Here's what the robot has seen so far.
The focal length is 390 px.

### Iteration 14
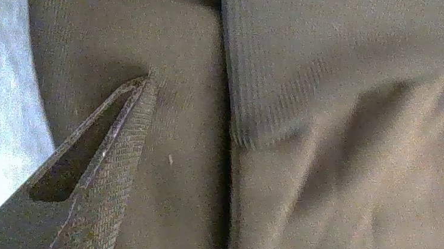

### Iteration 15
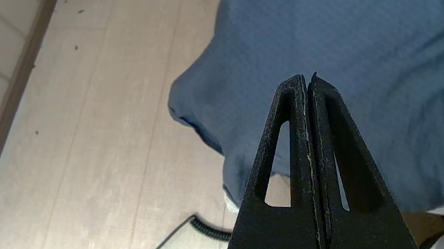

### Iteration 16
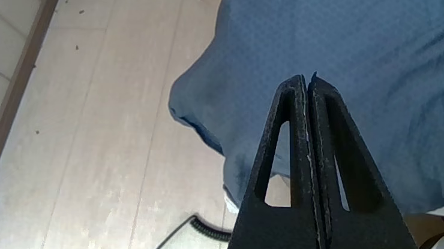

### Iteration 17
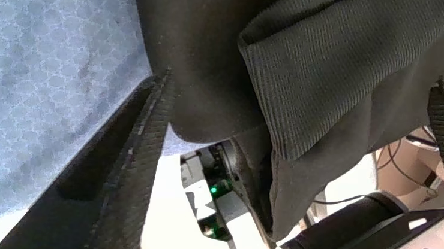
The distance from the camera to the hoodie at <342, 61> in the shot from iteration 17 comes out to 19.9 centimeters.
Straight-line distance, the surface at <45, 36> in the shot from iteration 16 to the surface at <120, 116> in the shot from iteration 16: 41.7 centimeters.
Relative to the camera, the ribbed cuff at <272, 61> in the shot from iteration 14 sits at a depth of 13.9 centimeters.
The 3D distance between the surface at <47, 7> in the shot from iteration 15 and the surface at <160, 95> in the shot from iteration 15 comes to 52.8 centimeters.
